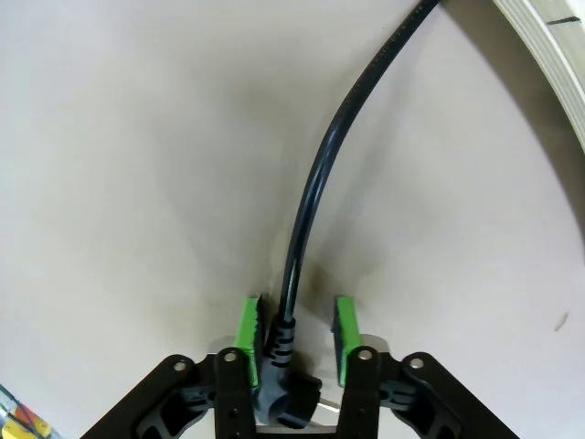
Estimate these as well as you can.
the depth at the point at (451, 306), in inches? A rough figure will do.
About 6 in.
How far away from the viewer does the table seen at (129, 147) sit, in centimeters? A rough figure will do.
About 13 cm.
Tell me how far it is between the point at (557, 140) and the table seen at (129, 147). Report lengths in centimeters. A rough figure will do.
About 21 cm.
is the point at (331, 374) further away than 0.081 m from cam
Yes.
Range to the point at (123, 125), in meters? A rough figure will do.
About 0.13 m.
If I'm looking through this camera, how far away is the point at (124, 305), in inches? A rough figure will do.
About 6 in.
